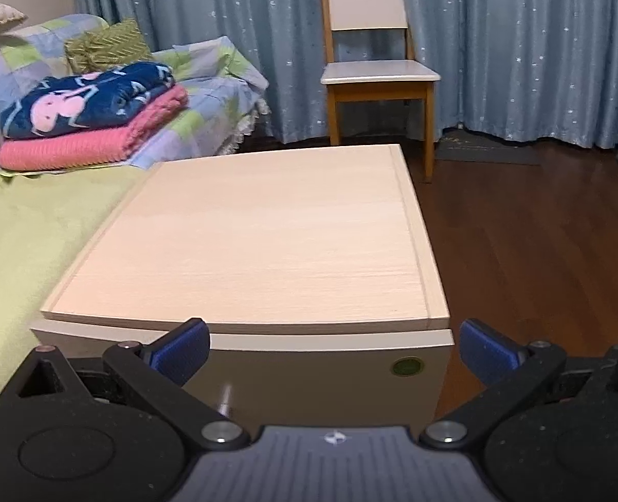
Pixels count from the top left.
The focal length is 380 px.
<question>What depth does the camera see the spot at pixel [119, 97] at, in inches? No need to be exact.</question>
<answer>32 inches</answer>
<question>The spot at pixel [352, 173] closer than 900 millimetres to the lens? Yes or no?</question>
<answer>yes</answer>
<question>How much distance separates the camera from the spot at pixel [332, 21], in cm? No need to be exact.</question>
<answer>141 centimetres</answer>
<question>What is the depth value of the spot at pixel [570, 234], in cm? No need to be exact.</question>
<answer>108 centimetres</answer>
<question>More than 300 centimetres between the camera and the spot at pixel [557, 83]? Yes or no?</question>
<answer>no</answer>
